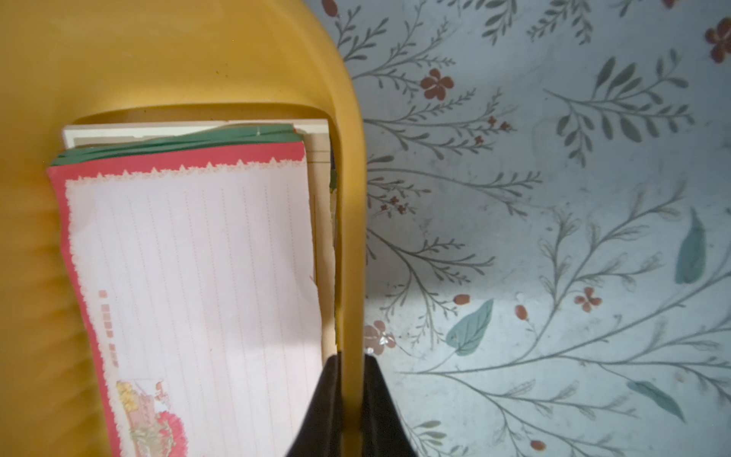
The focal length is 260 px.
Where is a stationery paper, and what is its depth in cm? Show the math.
Pixel: (186, 234)
Opposite edges: (84, 318), (317, 293)
Span in the image = √((317 - 84)² + (318 - 293)²) = 234 px
Physical span ≈ 11.6 cm
Depth = focal length · physical span / span in the image = 260 · 11.6 / 234 = 12.9 cm
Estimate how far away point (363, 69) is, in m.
0.130
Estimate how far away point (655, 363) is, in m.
0.135
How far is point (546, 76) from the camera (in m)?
0.125
